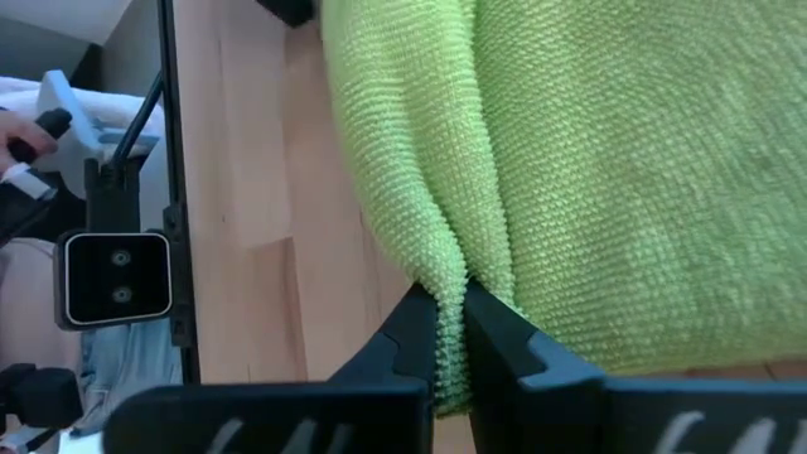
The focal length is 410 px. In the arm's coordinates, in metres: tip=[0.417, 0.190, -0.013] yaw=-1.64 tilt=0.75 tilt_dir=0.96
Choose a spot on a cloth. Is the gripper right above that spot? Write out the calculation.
Cloth: pixel (449, 280)
Going straight down, the gripper lands at: (451, 297)
Offset right in the picture ≈ 0.008 m
Offset up in the picture ≈ 0.007 m
Picture right, in the arm's axes = (cos(yaw), sin(yaw)) = (cos(-1.64), sin(-1.64)) = (-0.069, -0.998)
Picture up, in the arm's axes = (-sin(yaw), cos(yaw)) = (0.998, -0.069)
Move = offset right × picture right + offset up × picture up = 0.008 × (-0.069, -0.998) + 0.007 × (0.998, -0.069) = (0.006, -0.008) m
Target = tip + move = (0.417, 0.190) + (0.006, -0.008) = (0.423, 0.182) m
Distance to move = √(0.006² + (-0.008)²) = 0.010 m
Lined up (within 0.02 m)? 0.010 < 0.02, so yes
